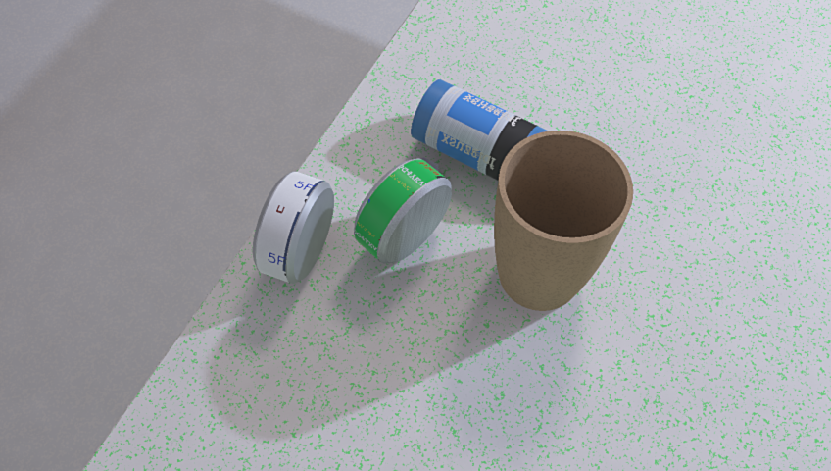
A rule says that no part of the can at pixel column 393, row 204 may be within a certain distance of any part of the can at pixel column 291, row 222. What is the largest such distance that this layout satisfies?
26 millimetres
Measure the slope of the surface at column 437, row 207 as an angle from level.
90 deg
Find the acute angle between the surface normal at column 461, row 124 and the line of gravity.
33 deg
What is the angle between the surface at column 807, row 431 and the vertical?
90 deg
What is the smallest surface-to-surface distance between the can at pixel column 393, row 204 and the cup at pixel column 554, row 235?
46 millimetres
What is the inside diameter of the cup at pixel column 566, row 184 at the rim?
87 millimetres
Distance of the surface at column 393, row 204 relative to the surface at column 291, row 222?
78 millimetres
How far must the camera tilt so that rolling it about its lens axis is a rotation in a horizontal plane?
30 deg
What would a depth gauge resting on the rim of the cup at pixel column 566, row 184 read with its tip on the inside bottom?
128 millimetres
